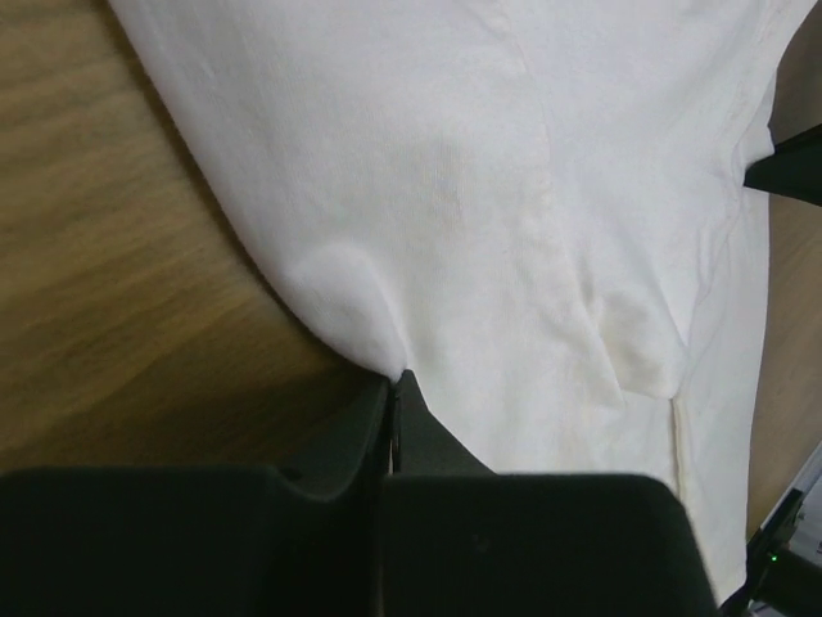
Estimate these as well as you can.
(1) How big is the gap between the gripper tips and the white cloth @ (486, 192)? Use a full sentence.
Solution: From the fingertips, the distance to the white cloth @ (486, 192) comes to 6.0 cm.
